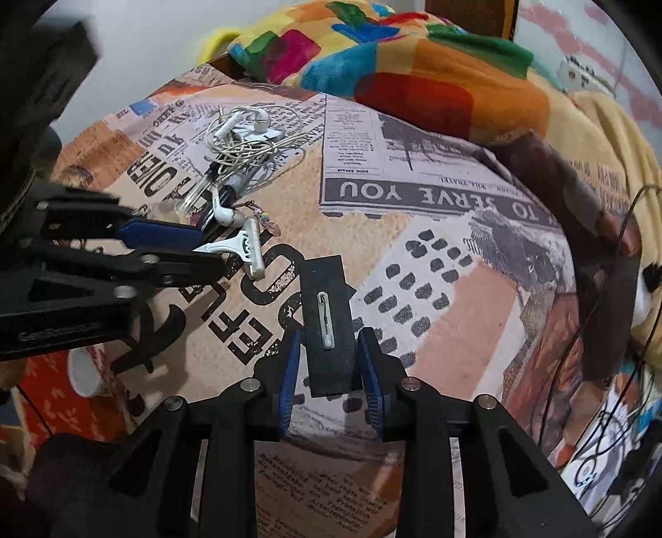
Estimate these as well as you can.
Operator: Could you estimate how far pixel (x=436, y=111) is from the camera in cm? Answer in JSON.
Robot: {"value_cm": 24.5}
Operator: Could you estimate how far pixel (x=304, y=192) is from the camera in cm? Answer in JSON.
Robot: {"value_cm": 18.1}
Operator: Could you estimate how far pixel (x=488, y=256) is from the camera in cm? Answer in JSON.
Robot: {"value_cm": 14.7}
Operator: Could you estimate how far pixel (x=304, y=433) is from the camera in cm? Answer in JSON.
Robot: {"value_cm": 10.7}
